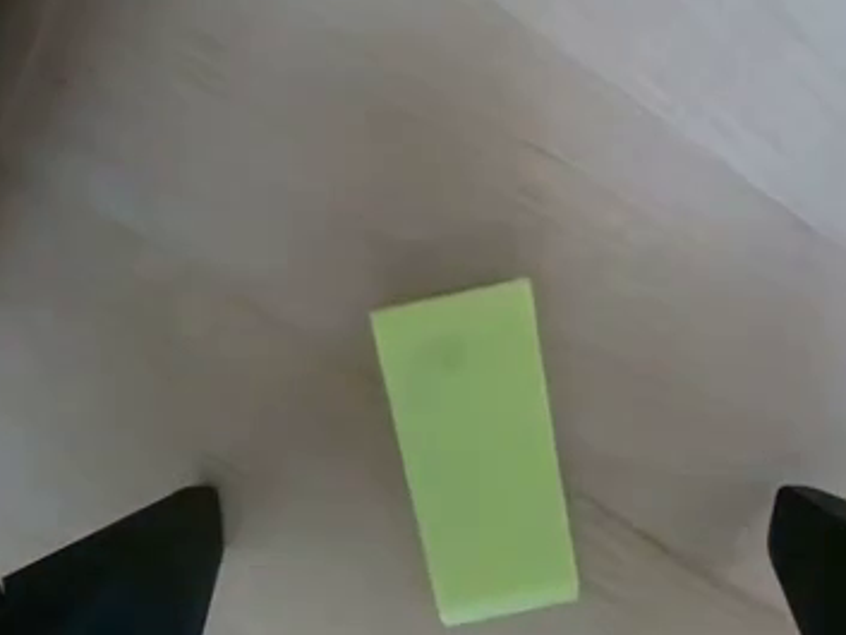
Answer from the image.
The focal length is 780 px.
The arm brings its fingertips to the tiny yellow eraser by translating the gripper 0.2 cm to the left, 1.1 cm up and 0.1 cm forward.
